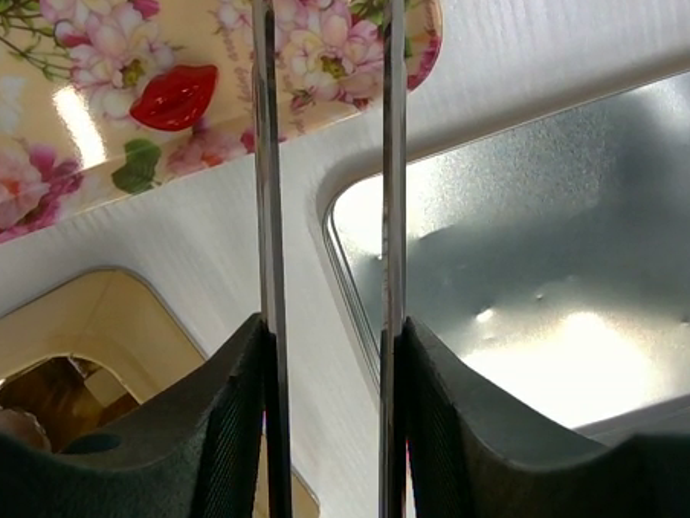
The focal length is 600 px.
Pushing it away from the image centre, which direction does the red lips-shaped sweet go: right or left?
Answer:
left
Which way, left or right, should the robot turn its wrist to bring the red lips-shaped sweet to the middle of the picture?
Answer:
left
